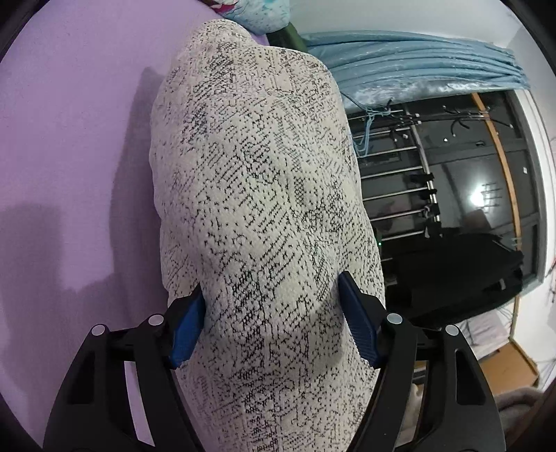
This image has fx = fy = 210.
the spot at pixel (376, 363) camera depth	62 millimeters
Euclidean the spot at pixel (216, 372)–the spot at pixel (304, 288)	64 millimeters
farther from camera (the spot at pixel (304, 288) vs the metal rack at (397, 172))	The metal rack at (397, 172)
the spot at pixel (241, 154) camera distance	98 millimeters
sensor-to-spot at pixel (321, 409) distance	84 millimeters
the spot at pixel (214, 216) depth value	93 millimeters
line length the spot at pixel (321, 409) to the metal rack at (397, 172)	1400 millimeters
